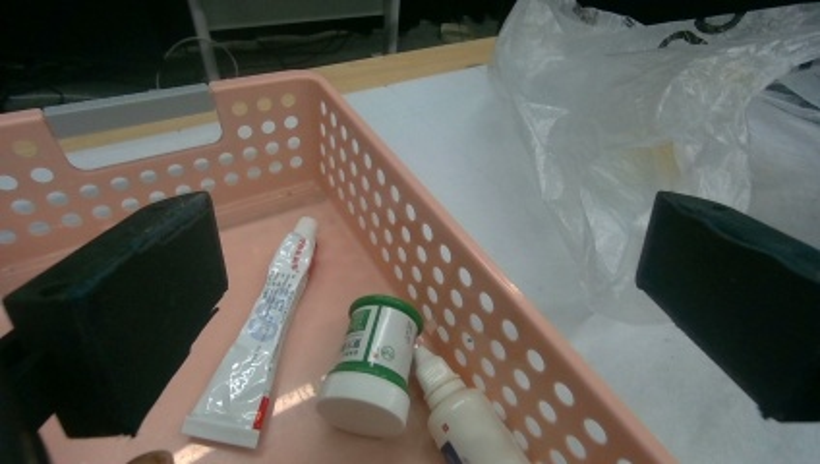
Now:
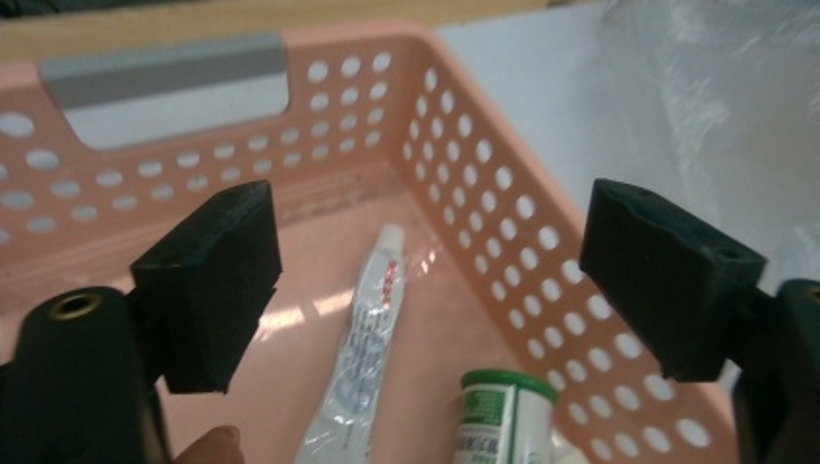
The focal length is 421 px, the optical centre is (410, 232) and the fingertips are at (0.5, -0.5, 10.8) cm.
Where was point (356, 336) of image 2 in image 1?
[269, 290]
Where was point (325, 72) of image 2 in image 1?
[245, 109]
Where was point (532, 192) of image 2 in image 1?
[397, 183]
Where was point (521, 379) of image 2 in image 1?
[383, 299]
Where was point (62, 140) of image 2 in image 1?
[56, 160]
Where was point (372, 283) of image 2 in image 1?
[284, 254]
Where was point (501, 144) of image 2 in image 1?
[376, 152]
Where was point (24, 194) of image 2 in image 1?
[28, 202]
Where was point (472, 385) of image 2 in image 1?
[353, 312]
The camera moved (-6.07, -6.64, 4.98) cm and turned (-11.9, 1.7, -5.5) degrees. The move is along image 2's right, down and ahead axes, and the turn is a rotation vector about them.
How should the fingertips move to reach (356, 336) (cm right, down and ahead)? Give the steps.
In image 1: (269, 290)
Lens distortion: small
With the camera's turn undone = (269, 290) rotated by (11.9, -1.7, 5.5) degrees = (255, 188)
Disparity in y = 188 - 336 = -148 px
Pixels from centre = 188 - 232 = -44 px
Depth = (focal length * move down - pixels from centre * move ahead) / disparity = (421 * (-6.64) - (-44) * 4.98) / (-148) = (-2795.44 - (-219.12)) / (-148) = -2576.32 / (-148) = 17.4 cm
Right of the camera = (x - centre x) * depth / focal length = (356 - 410) * 17.4 / 421 = -2.2 cm
Down from the camera = (y - centre y) * depth / focal length = (336 - 232) * 17.4 / 421 = 4.3 cm
Offset = (right, down, depth) - fingertips = (-2.2, 4.3, 17.4) - (0.5, -0.5, 10.8) = (-2.7, 4.8, 6.6) cm
Between the fingers? no
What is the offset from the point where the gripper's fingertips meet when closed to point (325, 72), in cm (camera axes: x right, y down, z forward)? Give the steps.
In image 1: (245, 109)
Lens distortion: small
With the camera's turn undone = (245, 109) rotated by (11.9, -1.7, 5.5) degrees = (232, -14)
Disparity in x = 232 - 325 = -93 px
Pixels from centre = 232 - 410 = -178 px
Depth = (focal length * move right - pixels from centre * move ahead) / disparity = (421 * (-6.07) - (-178) * 4.98) / (-93) = (-2555.47 - (-886.44)) / (-93) = -1669.03 / (-93) = 17.9 cm
Right of the camera = (x - centre x) * depth / focal length = (325 - 410) * 17.9 / 421 = -3.6 cm
Down from the camera = (y - centre y) * depth / focal length = (72 - 232) * 17.9 / 421 = -6.8 cm
Offset = (right, down, depth) - fingertips = (-3.6, -6.8, 17.9) - (0.5, -0.5, 10.8) = (-4.1, -6.3, 7.1) cm
Between the fingers? no
